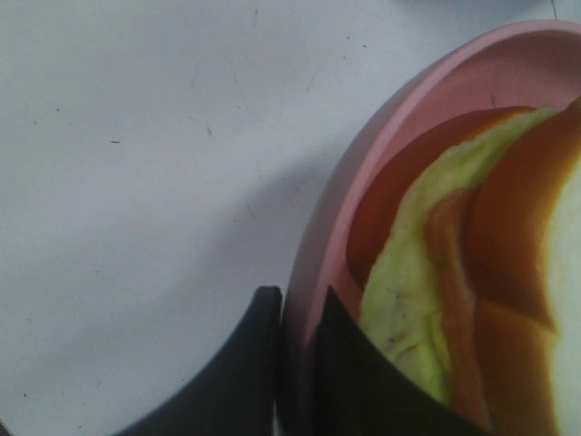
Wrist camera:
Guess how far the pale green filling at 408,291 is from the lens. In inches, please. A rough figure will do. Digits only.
5
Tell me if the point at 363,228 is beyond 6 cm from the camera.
yes
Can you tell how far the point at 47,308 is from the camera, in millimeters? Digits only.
229
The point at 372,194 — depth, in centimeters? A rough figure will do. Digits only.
13
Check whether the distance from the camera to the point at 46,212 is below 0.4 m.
yes
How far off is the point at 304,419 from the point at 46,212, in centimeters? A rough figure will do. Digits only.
19
